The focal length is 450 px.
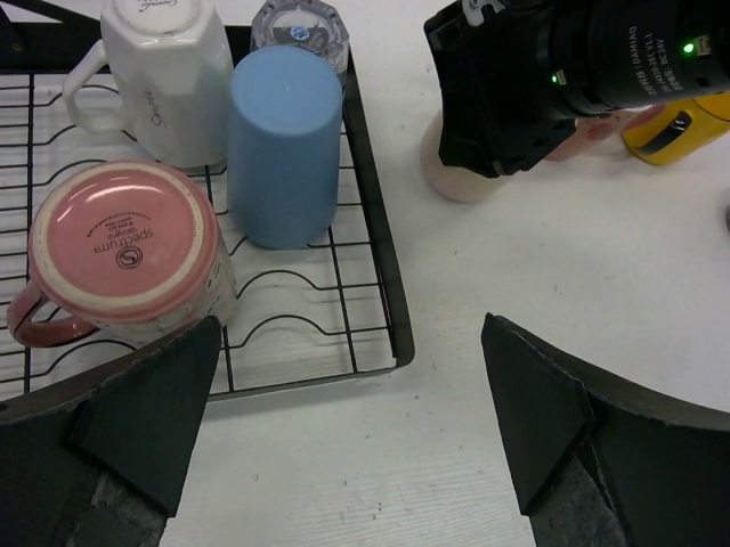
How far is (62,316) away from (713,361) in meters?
0.561

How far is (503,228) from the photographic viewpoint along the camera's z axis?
1.386ft

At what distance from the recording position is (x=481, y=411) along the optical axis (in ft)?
1.191

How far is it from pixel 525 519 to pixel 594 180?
0.334 m

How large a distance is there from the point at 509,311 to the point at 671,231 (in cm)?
21.6

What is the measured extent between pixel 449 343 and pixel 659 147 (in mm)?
283

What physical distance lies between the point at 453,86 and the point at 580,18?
8.1 centimetres

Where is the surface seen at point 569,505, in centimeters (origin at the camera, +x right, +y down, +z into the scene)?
(3.8, 4.4, 8.6)

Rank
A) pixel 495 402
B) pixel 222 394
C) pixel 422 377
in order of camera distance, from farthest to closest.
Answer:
pixel 422 377 > pixel 222 394 > pixel 495 402

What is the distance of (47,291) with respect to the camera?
198 millimetres

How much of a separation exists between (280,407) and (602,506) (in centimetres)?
28.8

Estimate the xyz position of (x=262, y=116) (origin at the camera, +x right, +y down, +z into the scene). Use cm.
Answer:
(-5.7, -8.3, 22.9)

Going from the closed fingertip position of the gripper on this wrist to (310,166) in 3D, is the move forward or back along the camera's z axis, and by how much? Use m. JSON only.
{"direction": "forward", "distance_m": 0.112}

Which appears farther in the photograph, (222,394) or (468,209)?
(468,209)

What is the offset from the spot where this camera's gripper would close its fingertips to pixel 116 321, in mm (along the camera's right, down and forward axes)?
(-110, -4, 56)

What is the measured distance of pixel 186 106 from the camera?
0.289 meters

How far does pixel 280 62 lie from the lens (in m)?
0.241

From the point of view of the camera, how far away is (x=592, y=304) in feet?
1.363

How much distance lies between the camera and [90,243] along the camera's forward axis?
0.673 feet

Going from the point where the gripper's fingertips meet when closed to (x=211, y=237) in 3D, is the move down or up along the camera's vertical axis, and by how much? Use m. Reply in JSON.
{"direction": "up", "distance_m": 0.044}

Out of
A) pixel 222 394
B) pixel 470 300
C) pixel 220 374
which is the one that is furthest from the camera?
pixel 470 300

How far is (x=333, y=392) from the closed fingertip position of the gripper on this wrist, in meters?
0.209

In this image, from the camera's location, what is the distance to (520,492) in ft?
0.377

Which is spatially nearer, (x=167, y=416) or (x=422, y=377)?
(x=167, y=416)

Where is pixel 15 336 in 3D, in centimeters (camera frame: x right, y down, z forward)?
(-20.3, 3.4, 25.1)

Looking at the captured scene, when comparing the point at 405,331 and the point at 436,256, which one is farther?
the point at 436,256

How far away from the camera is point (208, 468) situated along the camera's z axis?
1.023ft
